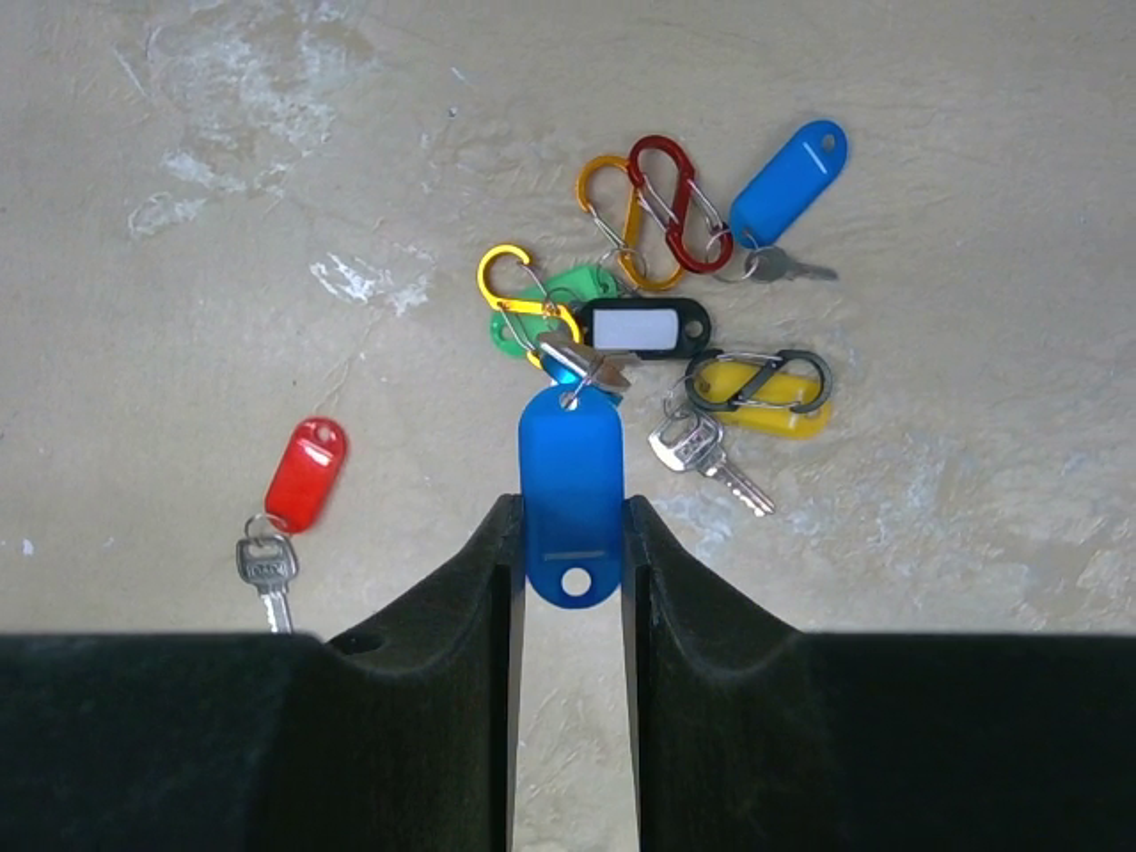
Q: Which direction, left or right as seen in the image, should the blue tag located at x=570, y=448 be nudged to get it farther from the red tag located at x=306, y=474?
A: Right.
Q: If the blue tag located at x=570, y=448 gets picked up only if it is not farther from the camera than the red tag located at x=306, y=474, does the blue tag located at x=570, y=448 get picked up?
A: Yes.
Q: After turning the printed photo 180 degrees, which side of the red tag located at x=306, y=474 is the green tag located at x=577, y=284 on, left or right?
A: Left.
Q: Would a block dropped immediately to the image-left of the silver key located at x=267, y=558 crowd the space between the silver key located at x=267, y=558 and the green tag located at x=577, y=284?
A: No.
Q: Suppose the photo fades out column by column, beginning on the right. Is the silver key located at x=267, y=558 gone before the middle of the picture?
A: No.
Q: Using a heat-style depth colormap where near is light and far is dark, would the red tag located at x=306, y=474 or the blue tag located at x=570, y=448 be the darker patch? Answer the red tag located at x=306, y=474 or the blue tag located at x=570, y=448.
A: The red tag.
